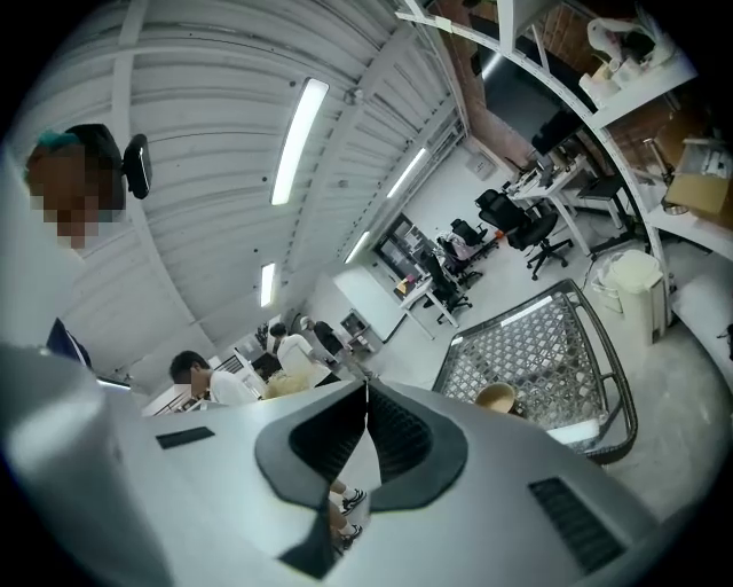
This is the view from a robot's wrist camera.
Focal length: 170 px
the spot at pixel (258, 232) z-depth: 6.4 ft
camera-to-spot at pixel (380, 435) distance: 0.3 ft
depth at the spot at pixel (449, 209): 13.3 ft
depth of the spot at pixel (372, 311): 14.7 ft
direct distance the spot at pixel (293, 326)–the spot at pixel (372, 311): 8.7 ft
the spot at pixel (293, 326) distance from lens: 17.1 ft
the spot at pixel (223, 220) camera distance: 4.8 ft
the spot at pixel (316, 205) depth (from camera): 7.1 ft
